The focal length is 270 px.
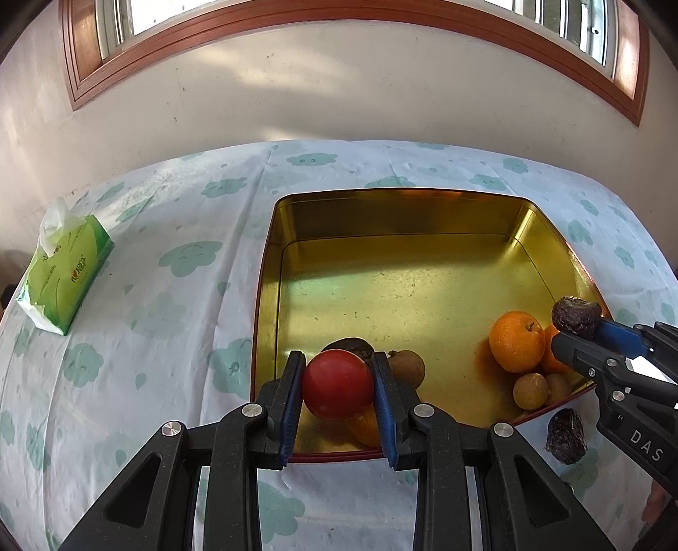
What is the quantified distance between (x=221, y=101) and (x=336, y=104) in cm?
23.6

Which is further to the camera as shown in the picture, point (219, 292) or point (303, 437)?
point (219, 292)

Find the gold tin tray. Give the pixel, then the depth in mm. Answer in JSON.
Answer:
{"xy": [405, 211], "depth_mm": 220}

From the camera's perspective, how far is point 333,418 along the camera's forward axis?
0.098 meters

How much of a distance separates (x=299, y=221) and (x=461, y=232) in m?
0.153

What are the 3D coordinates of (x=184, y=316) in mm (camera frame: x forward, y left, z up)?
(186, 122, -31)

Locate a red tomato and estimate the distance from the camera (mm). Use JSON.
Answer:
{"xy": [337, 383], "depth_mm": 95}

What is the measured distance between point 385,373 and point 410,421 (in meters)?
0.027

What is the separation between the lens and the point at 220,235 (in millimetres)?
248

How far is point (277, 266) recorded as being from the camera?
0.193 meters

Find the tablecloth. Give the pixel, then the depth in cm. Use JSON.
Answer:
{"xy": [159, 299], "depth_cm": 19.7}

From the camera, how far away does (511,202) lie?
21.1 cm

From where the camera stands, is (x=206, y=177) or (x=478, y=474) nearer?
(x=478, y=474)

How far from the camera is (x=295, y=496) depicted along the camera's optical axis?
0.354ft

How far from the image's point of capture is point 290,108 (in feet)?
1.495

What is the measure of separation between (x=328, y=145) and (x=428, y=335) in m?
0.328

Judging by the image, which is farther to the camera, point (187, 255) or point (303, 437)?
point (187, 255)

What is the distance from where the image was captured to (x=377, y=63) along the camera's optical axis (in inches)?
15.16

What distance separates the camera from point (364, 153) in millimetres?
361

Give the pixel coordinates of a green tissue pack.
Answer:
[65,273]

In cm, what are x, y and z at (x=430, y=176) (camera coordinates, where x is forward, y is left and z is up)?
(32.0, -11.8, 13.0)
